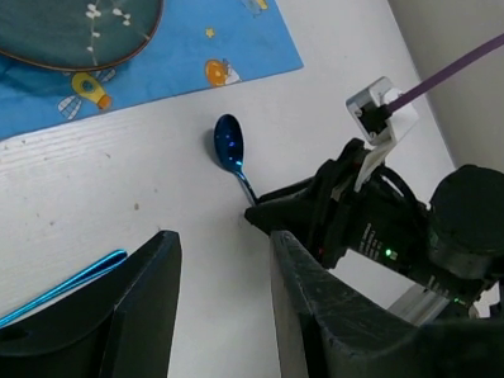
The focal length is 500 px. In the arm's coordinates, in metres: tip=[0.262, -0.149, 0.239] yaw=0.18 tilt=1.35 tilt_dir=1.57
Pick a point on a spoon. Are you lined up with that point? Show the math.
Spoon: at (228, 138)
Spot straight below the gripper: (9, 321)
Gap right in the image ≈ 0.163 m
Gap up in the image ≈ 0.178 m
Image right, in the arm's axes = (cos(yaw), sin(yaw)) = (cos(0.18), sin(0.18)) = (0.984, 0.179)
Image up, in the arm's axes = (-sin(yaw), cos(yaw)) = (-0.179, 0.984)
Move = gap right × image right + gap up × image up = 0.163 × (0.984, 0.179) + 0.178 × (-0.179, 0.984) = (0.129, 0.204) m
Goal = tip + move = (0.262, -0.149) + (0.129, 0.204) = (0.391, 0.055) m
Length of the move = √(0.129² + 0.204²) = 0.241 m
Lined up (within 0.02 m)? 0.241 ≥ 0.02, so no
